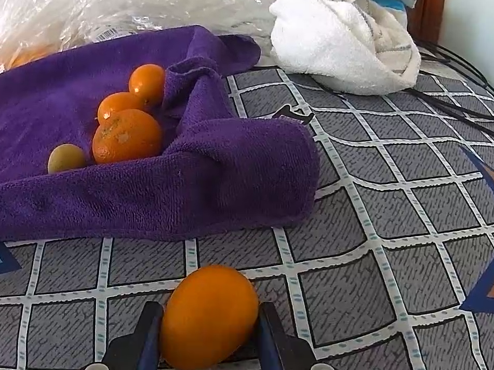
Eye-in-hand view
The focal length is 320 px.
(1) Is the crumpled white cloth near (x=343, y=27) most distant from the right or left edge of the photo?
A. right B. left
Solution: B.
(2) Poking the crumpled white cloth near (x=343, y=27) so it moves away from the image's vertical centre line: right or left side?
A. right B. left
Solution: B.
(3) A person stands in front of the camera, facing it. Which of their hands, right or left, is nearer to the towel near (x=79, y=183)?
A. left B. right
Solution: B.
